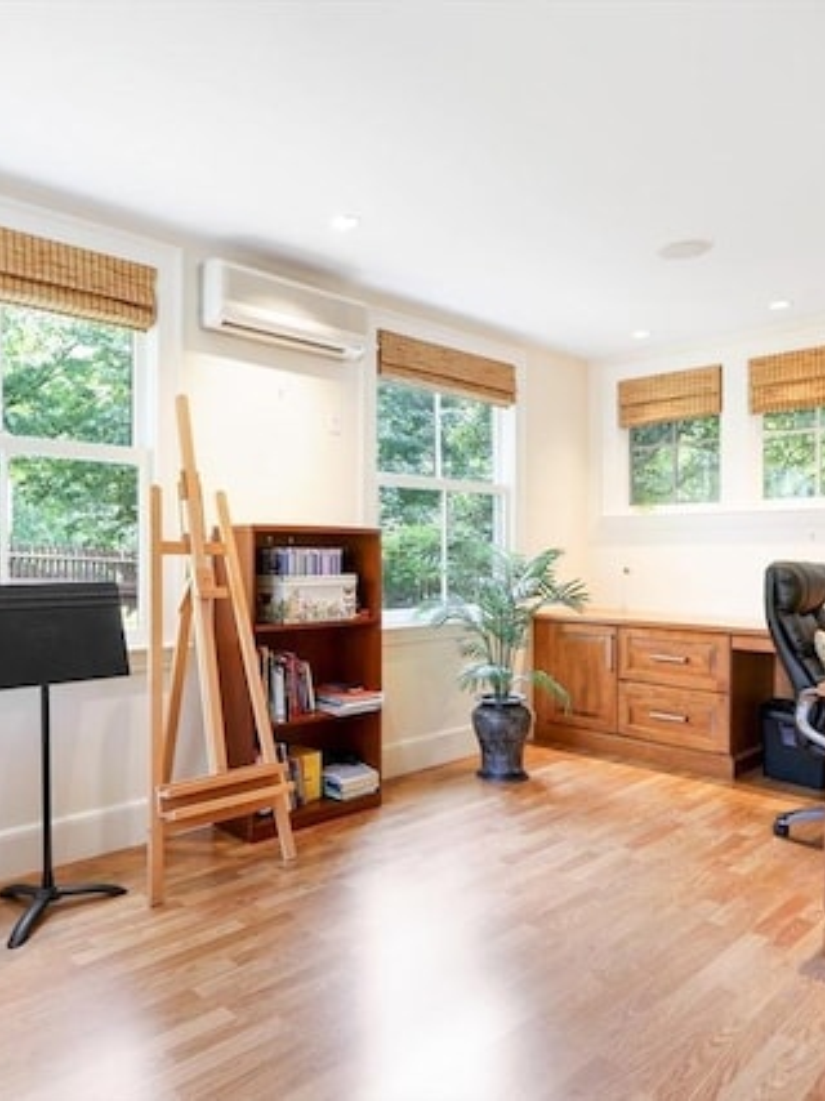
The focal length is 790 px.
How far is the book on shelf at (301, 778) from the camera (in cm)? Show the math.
Endpoints: (282, 742), (301, 807)
Actual size ≈ 28.9 cm
Size in the image = √((301 − 282)² + (807 − 742)²) = 68 px
Depth = focal length × actual size ÷ size in the image = 790 × 28.9 ÷ 68 = 335.8 cm
